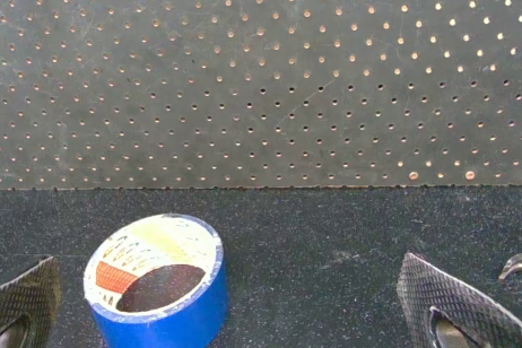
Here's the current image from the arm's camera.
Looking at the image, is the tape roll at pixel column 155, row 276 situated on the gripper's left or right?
left
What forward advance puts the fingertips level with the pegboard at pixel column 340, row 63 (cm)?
23.6
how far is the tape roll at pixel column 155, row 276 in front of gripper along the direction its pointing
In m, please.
0.133
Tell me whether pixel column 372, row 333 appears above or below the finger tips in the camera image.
below
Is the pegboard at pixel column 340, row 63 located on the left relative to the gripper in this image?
no
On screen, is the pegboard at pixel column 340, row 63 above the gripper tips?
yes
